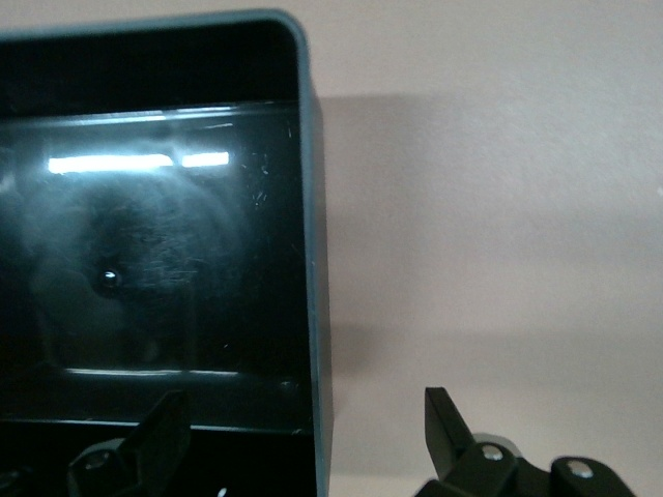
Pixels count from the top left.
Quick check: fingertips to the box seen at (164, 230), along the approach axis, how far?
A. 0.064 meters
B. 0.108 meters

B

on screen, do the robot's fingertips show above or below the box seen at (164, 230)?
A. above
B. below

B

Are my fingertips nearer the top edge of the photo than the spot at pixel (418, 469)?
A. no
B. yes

B

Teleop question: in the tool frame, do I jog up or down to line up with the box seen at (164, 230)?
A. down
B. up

B

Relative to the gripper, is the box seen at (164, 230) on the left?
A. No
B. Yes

B

